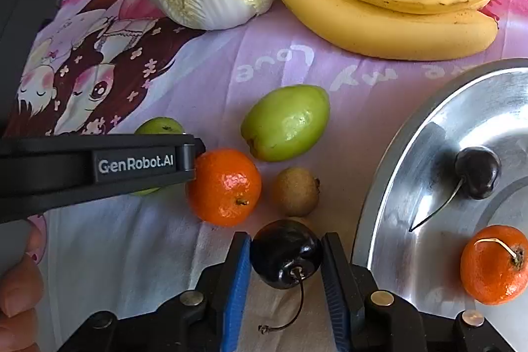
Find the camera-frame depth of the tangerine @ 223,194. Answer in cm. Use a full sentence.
Looking through the camera, the tangerine @ 223,194 is about 14.2 centimeters away.
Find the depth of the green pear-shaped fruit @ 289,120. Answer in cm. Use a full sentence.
Looking through the camera, the green pear-shaped fruit @ 289,120 is about 14.8 centimeters away.
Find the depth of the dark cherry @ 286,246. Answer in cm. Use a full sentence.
Looking through the camera, the dark cherry @ 286,246 is about 10.8 centimeters away.
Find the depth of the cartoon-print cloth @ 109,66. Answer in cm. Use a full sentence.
Looking through the camera, the cartoon-print cloth @ 109,66 is about 24.5 centimeters away.
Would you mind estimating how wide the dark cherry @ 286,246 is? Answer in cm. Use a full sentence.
Measured across, the dark cherry @ 286,246 comes to 2.6 centimeters.
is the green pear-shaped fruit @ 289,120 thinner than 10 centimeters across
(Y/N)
Y
